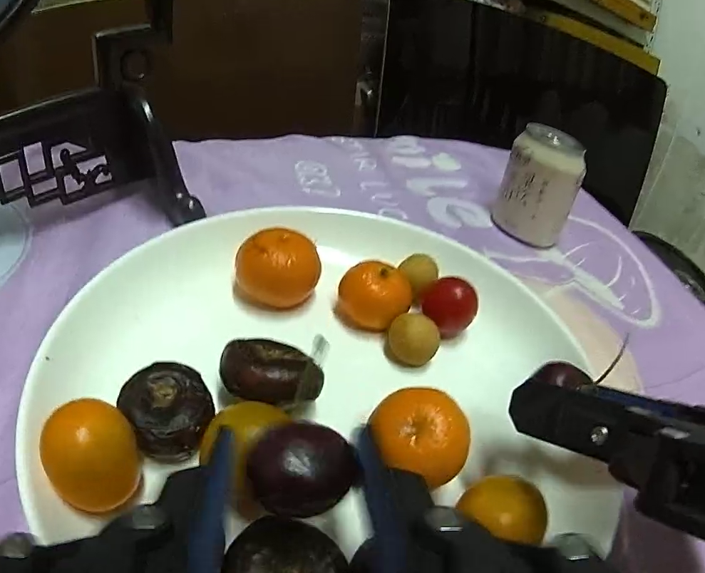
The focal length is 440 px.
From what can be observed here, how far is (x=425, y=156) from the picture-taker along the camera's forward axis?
443 mm

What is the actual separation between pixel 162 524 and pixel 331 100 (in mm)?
991

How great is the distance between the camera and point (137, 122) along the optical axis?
0.25m

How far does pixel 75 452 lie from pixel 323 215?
0.627ft

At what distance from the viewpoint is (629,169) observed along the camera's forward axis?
3.873 feet

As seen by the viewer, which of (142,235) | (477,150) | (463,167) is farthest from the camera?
(477,150)

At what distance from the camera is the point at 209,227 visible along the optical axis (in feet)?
0.77

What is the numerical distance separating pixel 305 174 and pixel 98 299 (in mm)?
231

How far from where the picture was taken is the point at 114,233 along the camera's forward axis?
0.27 m

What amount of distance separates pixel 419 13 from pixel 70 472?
0.96 m

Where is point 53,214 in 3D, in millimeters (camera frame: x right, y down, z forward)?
(-226, -61, 277)

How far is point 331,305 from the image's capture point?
9.47 inches

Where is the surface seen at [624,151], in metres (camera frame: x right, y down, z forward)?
(0.862, -0.433, 1.135)

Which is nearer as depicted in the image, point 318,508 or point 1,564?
point 1,564

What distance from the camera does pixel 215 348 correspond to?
0.20 meters

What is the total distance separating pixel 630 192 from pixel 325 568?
1.53 meters

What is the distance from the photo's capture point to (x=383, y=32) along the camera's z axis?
2.877 ft

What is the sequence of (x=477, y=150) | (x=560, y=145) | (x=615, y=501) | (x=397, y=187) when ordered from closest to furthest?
(x=615, y=501) < (x=560, y=145) < (x=397, y=187) < (x=477, y=150)

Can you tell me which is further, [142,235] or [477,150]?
[477,150]

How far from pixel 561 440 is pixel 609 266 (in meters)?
0.28

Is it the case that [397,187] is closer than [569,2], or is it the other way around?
[397,187]

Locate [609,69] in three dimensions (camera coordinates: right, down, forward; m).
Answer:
(0.731, -0.608, 0.955)

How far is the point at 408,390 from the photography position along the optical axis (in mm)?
160
